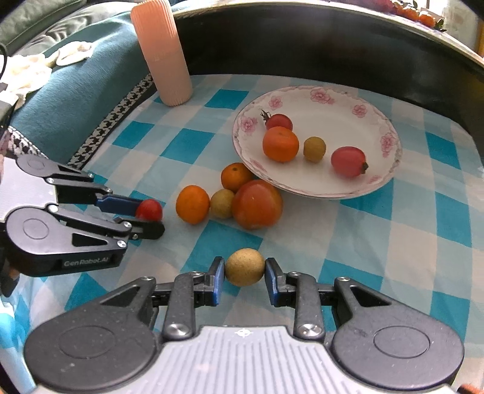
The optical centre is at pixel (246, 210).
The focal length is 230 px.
Q: Could you estimate the x, y, z coordinates of the pink tumbler relative to the camera? I'd like them in millimeters, and the axes are x right, y down, z forward.
A: -111, -251, 215
